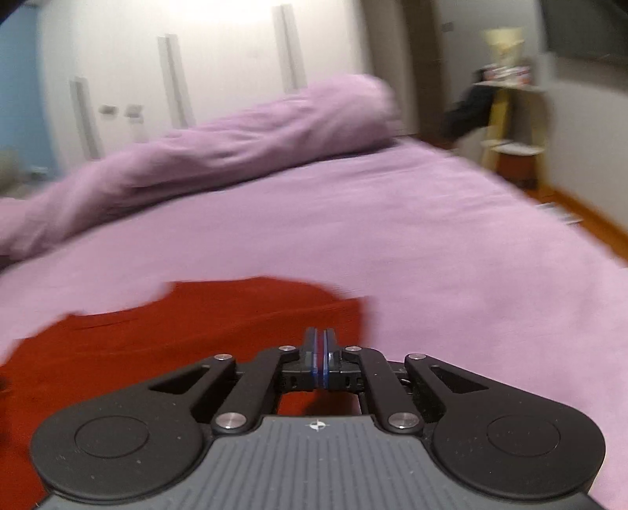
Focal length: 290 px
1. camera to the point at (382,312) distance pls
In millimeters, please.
It's 227 millimeters away.
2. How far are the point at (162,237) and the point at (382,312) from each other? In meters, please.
They're about 0.400 meters apart.
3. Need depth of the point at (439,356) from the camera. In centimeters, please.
Roughly 18.2 centimeters from the viewpoint.
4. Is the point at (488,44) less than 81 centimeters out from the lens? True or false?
false
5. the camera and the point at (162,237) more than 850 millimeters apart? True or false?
false
